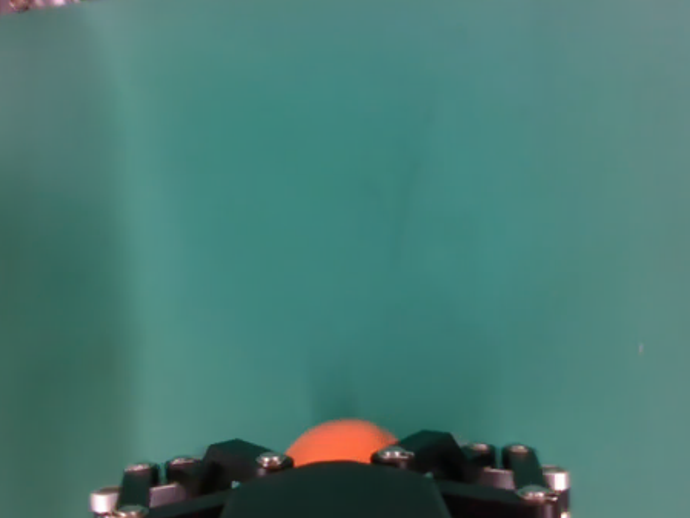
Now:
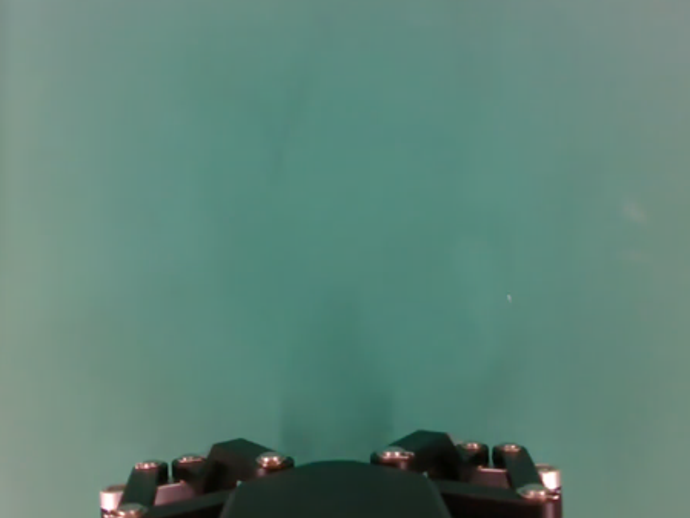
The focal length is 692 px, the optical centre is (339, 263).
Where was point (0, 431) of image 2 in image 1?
out of view
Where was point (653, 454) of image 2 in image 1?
out of view
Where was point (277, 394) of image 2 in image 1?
out of view
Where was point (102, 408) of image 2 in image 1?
out of view
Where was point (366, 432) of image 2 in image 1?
out of view
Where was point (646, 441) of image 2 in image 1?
out of view
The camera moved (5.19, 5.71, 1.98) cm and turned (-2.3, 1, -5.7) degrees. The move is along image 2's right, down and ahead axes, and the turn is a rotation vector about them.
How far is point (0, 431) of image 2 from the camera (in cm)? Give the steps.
In image 1: out of view, so can't triangulate
Depth: about 29.4 cm
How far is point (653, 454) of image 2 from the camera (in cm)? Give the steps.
In image 1: out of view, so can't triangulate
Depth: about 28.3 cm
